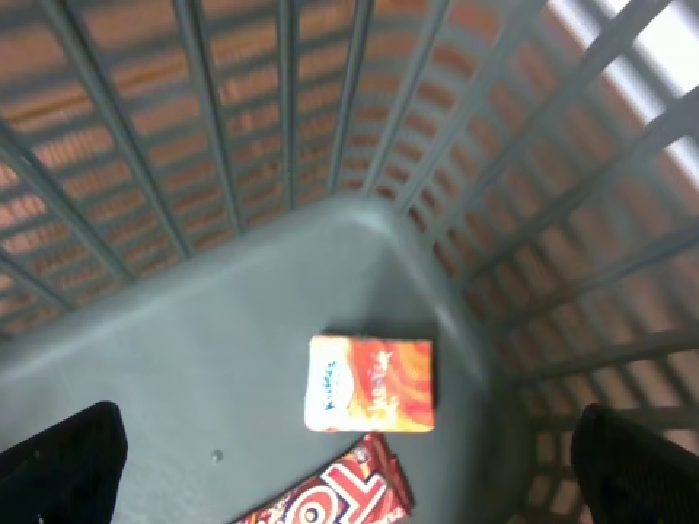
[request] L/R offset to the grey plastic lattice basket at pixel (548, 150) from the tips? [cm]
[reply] right by 8.8
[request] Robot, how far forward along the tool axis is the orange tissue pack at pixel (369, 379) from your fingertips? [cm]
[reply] 14.5
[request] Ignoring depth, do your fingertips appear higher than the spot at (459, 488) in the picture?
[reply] yes
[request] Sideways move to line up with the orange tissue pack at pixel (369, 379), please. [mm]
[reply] right by 14
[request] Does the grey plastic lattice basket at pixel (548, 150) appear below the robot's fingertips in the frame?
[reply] no
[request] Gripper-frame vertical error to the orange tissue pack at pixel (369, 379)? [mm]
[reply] down by 109
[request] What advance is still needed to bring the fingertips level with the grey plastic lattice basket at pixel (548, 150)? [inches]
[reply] 5.3
